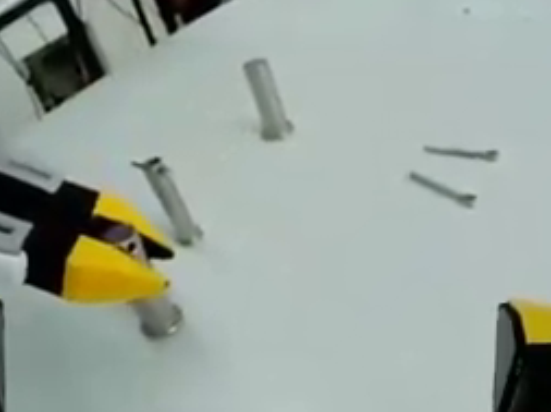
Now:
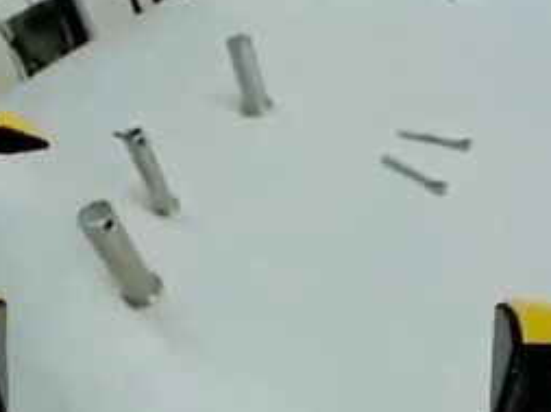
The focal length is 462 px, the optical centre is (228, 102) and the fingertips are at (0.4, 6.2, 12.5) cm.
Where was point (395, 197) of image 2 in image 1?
[422, 214]
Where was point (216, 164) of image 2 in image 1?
[240, 190]
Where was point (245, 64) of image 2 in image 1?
[263, 88]
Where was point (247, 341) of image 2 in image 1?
[272, 367]
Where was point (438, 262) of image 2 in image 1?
[469, 276]
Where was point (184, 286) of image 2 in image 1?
[205, 313]
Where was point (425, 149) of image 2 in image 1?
[452, 163]
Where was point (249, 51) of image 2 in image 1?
[266, 74]
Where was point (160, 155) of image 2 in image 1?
[180, 185]
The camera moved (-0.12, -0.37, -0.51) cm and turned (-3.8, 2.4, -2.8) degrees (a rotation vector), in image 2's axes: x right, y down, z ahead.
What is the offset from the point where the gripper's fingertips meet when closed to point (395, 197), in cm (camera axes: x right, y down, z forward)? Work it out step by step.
Match in image 1: (422, 214)
Lens distortion: too large to triangulate
Depth ≈ 25.5 cm
Right of the camera ≈ 9.8 cm
Down from the camera ≈ 5.6 cm
Offset = (right, down, depth) - fingertips = (9.8, 5.6, 25.5) - (0.4, 6.2, 12.5) = (9.4, -0.6, 13.0) cm
Between the fingers? no
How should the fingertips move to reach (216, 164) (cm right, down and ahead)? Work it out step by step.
Match in image 1: (240, 190)
Lens distortion: small
Corrected for the turn = (240, 190) rotated by (3.8, -2.4, 2.8) degrees = (217, 159)
Parallax in y = 159 - 164 = -5 px, too small to triangulate
Depth ≈ 33.4 cm
Right of the camera = (x - centre x) * depth / focal length = (216 - 228) * 33.4 / 462 = -0.9 cm
Down from the camera = (y - centre y) * depth / focal length = (164 - 102) * 33.4 / 462 = 4.5 cm
Offset = (right, down, depth) - fingertips = (-0.9, 4.5, 33.4) - (0.4, 6.2, 12.5) = (-1.3, -1.7, 20.9) cm
Between the fingers? no
